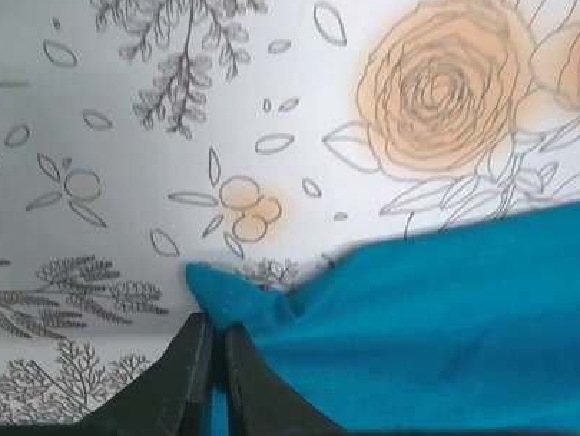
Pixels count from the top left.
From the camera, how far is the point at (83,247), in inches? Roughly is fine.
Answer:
5 in
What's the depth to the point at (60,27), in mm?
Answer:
112 mm
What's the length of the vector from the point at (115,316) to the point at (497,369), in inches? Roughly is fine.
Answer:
4 in
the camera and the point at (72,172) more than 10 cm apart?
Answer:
yes
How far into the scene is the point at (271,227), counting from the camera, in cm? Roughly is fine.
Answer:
14 cm
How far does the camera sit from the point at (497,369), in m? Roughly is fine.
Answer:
0.17 m
